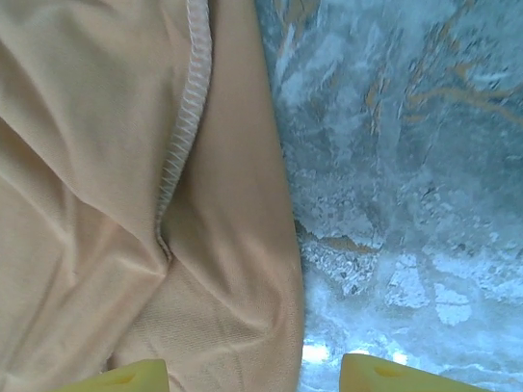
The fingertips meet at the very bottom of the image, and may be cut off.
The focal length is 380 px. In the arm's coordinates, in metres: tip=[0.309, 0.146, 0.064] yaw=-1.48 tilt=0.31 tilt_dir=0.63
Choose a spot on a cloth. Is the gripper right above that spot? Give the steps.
Cloth: at (133, 242)
Where the gripper would land: (273, 305)
Gap right in the image: about -0.051 m
Gap up in the image: about 0.024 m
Image right, in the arm's axes = (cos(yaw), sin(yaw)) = (cos(-1.48), sin(-1.48)) = (0.091, -0.996)
Image up, in the arm's axes = (-sin(yaw), cos(yaw)) = (0.996, 0.091)
Move = gap right * image right + gap up * image up = -0.051 * (0.091, -0.996) + 0.024 * (0.996, 0.091) = (0.019, 0.053) m
Target = tip + move = (0.309, 0.146) + (0.019, 0.053) = (0.328, 0.199) m
Length of the move = sqrt(0.019^2 + 0.053^2) = 0.056 m
Lined up (within 0.02 m)? 0.056 >= 0.02, so no
